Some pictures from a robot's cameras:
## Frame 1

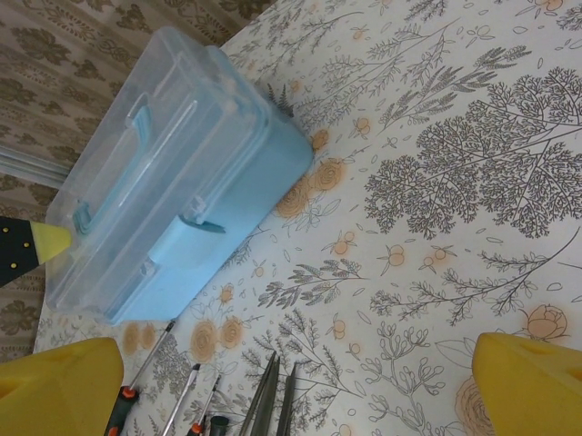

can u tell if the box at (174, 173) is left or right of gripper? left
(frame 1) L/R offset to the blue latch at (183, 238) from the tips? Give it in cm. left by 9.1 cm
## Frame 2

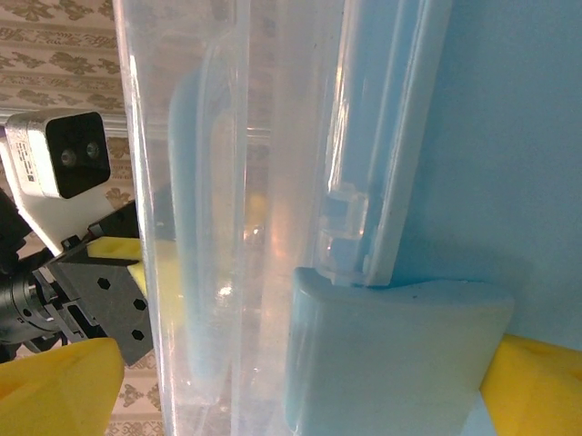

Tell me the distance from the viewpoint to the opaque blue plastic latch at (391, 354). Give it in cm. 7.8 cm
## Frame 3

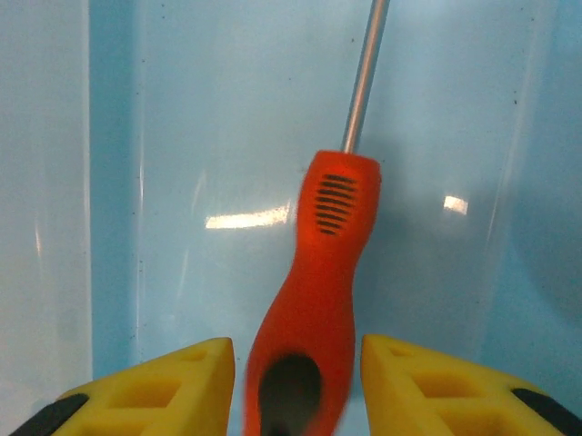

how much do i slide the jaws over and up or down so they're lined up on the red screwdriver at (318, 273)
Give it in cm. right by 0.5 cm, then up by 2.1 cm
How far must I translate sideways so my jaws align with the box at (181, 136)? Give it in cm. left by 4.5 cm
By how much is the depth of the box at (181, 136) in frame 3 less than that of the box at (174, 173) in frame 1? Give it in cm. 13.4 cm
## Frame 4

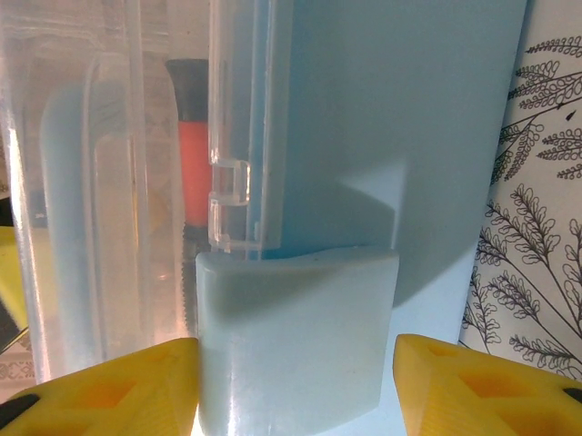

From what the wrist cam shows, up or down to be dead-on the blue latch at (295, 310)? up
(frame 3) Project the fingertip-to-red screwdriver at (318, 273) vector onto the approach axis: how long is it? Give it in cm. 0.6 cm
